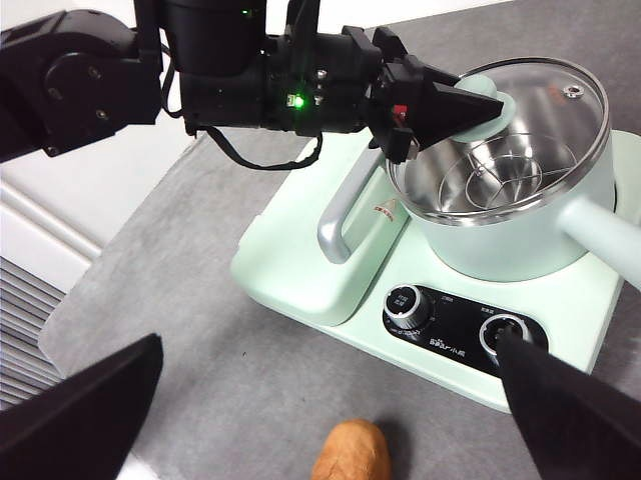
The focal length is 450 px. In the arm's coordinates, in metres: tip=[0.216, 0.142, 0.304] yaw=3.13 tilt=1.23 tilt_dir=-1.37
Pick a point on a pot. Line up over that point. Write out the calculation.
Pot: at (511, 220)
Going straight down, the gripper lands: below the picture
Offset right in the picture: about 0.055 m
Offset up in the picture: about 0.153 m
Picture right, in the arm's axes = (cos(yaw), sin(yaw)) = (cos(3.13), sin(3.13)) = (-1.000, 0.012)
Picture up, in the arm's axes = (-sin(yaw), cos(yaw)) = (-0.012, -1.000)
Move = offset right * picture right + offset up * picture up = 0.055 * (-1.000, 0.012) + 0.153 * (-0.012, -1.000) = (-0.057, -0.152) m
Target = tip + move = (0.216, 0.142) + (-0.057, -0.152) = (0.159, -0.010) m
Distance to move = sqrt((-0.057)^2 + (-0.152)^2) = 0.162 m
Already lined up (within 0.02 m)? 0.162 >= 0.02, so no
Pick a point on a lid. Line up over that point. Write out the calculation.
Lid: at (502, 169)
Going straight down, the gripper lands: below the picture
Offset right in the picture: about 0.063 m
Offset up in the picture: about 0.224 m
Picture right, in the arm's axes = (cos(yaw), sin(yaw)) = (cos(3.13), sin(3.13)) = (-1.000, 0.012)
Picture up, in the arm's axes = (-sin(yaw), cos(yaw)) = (-0.012, -1.000)
Move = offset right * picture right + offset up * picture up = 0.063 * (-1.000, 0.012) + 0.224 * (-0.012, -1.000) = (-0.066, -0.223) m
Target = tip + move = (0.216, 0.142) + (-0.066, -0.223) = (0.150, -0.081) m
Distance to move = sqrt((-0.066)^2 + (-0.223)^2) = 0.233 m
Already lined up (within 0.02 m)? 0.233 >= 0.02, so no
